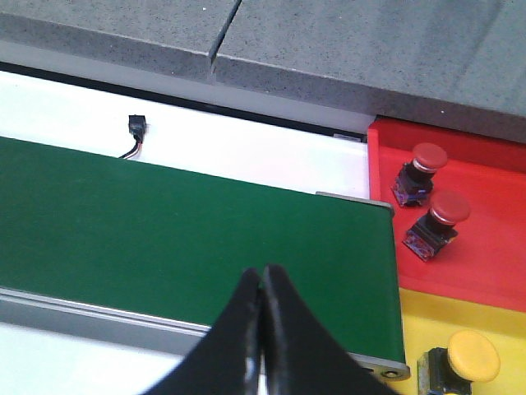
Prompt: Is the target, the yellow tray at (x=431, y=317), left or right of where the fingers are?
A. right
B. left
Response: A. right

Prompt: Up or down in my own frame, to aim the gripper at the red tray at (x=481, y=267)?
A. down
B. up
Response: A. down

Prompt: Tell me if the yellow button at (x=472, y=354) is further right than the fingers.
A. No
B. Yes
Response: B. Yes

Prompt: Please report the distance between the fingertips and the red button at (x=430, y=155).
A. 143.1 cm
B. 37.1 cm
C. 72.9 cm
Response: B. 37.1 cm

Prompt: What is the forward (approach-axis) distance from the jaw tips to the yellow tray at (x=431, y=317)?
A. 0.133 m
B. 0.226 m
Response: B. 0.226 m

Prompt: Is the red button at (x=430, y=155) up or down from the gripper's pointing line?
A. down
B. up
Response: A. down

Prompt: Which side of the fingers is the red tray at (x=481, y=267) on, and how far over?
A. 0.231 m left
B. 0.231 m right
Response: B. 0.231 m right

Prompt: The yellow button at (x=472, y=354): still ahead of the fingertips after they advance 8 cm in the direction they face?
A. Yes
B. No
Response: A. Yes

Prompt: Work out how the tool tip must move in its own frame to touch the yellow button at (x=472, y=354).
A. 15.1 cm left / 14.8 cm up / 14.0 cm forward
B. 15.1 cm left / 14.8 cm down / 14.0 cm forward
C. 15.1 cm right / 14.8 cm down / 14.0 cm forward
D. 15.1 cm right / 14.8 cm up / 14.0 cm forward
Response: C. 15.1 cm right / 14.8 cm down / 14.0 cm forward

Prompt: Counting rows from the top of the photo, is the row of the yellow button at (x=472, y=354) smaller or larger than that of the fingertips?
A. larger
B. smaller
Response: A. larger

